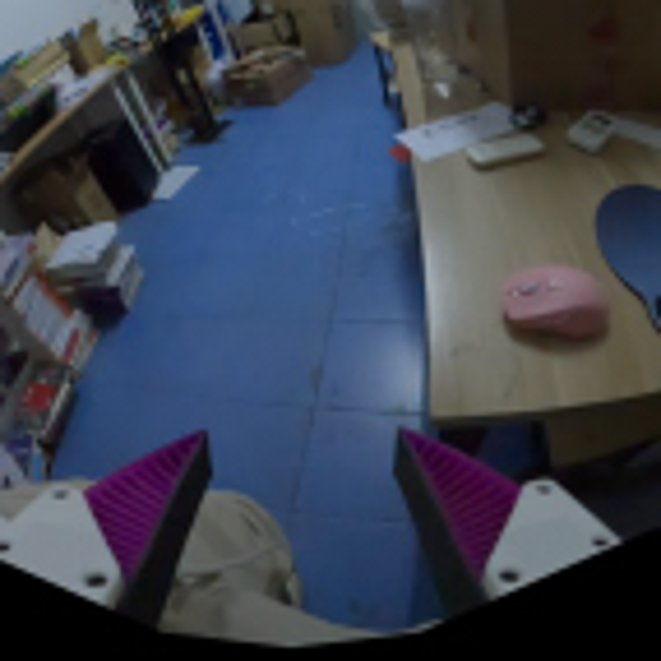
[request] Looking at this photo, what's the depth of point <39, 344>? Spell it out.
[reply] One thousand two hundred ten millimetres.
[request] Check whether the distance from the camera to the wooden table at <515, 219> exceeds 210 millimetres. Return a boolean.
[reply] True
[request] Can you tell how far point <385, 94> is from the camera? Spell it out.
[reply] Two thousand eighty-four millimetres.
